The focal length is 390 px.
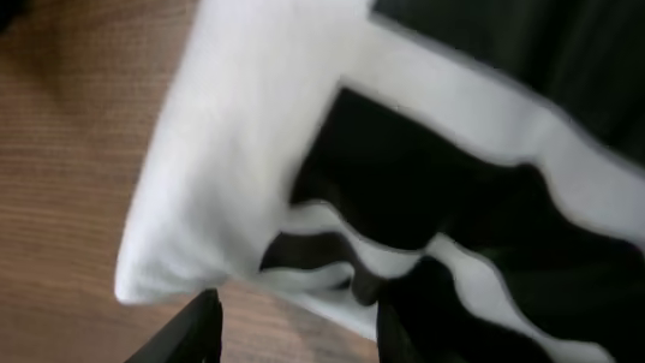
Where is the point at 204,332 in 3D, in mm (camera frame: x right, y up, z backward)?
(-24, -31, -79)

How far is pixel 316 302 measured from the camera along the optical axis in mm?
107

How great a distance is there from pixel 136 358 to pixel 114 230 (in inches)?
3.22

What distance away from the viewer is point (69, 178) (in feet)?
0.438

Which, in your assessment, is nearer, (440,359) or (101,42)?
(440,359)

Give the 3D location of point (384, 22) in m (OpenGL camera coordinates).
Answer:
(0.012, 0.032, -0.078)

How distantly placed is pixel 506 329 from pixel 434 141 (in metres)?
0.049

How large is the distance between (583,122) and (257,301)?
94mm

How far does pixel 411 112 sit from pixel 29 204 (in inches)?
5.76

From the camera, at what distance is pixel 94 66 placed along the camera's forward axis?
12.2cm

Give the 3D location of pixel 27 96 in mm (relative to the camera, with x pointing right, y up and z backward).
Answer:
(-107, 31, -133)

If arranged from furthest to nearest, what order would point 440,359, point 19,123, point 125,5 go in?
point 19,123 > point 125,5 > point 440,359

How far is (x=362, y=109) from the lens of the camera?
0.080 meters

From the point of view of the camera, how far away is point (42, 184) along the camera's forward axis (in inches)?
5.46

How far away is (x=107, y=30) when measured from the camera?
0.117 metres

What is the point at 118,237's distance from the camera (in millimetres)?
131

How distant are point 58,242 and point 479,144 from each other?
148 millimetres

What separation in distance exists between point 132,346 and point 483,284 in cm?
12.1

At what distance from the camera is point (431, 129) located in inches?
3.20

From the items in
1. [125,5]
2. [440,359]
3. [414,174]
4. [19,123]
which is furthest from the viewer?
[19,123]

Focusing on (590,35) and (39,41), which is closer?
(590,35)

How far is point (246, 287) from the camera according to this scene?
0.118 meters

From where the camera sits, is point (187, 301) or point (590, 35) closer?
point (590, 35)
